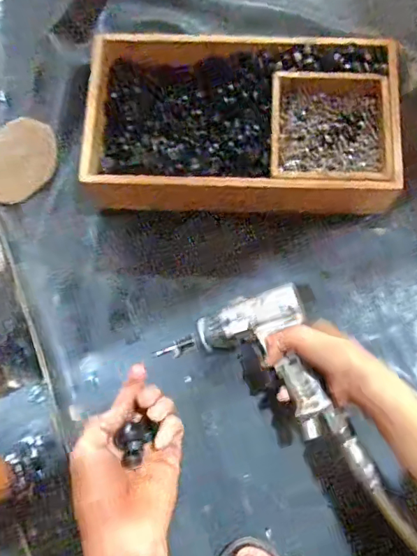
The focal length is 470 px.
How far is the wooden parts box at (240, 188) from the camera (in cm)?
59.3
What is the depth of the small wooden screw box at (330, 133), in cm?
57.1
